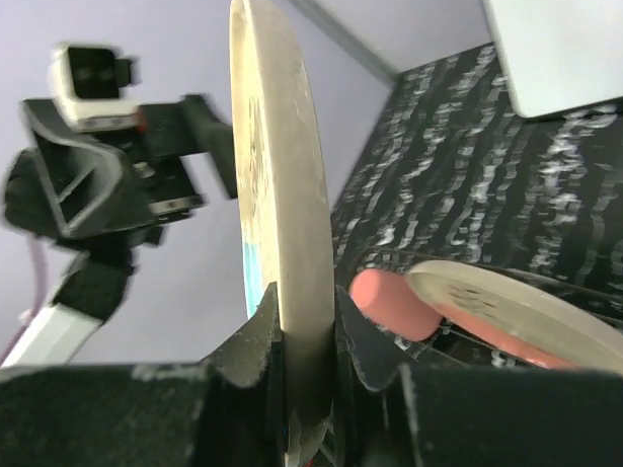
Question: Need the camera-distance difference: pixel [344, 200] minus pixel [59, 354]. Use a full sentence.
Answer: The offset in depth of pixel [344, 200] relative to pixel [59, 354] is 48.5 centimeters.

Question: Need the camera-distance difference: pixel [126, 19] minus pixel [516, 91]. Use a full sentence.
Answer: The offset in depth of pixel [126, 19] relative to pixel [516, 91] is 15.5 centimeters.

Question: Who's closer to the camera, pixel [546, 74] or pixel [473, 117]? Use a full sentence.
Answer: Measured from the camera, the closer of pixel [546, 74] and pixel [473, 117] is pixel [546, 74].

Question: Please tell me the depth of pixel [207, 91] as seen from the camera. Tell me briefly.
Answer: The distance between the lens and pixel [207, 91] is 80.2 centimeters.

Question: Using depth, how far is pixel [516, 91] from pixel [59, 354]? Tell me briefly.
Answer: The Euclidean distance from pixel [516, 91] to pixel [59, 354] measures 67.6 centimeters.

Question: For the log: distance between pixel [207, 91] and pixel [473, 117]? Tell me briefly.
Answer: The 3D distance between pixel [207, 91] and pixel [473, 117] comes to 51.1 centimeters.

